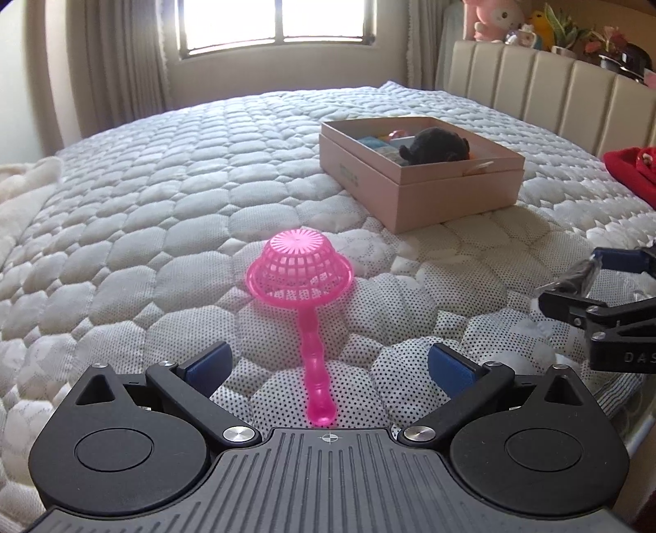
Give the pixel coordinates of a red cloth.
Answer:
(632, 168)

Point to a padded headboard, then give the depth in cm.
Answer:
(554, 94), 76.5 cm

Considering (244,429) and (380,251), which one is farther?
(380,251)

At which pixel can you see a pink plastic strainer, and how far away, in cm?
(304, 273), 21.4 cm

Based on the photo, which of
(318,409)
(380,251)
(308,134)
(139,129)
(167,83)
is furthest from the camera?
(167,83)

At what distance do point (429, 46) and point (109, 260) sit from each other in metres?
2.358

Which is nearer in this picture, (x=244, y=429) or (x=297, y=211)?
(x=244, y=429)

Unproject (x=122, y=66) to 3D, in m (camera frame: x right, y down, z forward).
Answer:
(-1.273, -1.260, 1.244)

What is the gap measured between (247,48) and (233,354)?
2.115 metres

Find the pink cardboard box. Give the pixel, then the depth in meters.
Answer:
(414, 193), 0.263 meters

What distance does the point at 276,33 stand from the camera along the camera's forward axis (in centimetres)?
161.4

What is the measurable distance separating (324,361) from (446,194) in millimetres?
199

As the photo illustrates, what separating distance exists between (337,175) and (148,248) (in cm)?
23.9

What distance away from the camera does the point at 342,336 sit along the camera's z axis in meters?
0.194

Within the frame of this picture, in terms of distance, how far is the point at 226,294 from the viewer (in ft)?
0.742

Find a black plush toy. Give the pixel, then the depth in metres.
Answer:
(435, 146), 0.273 metres

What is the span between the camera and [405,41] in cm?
176.4

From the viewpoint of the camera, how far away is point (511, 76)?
36.29 inches

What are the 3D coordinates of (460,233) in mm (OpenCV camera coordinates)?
(131, -36, 285)

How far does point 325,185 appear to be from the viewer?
37.1 cm

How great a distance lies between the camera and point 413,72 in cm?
185.3

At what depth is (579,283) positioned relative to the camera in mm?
153
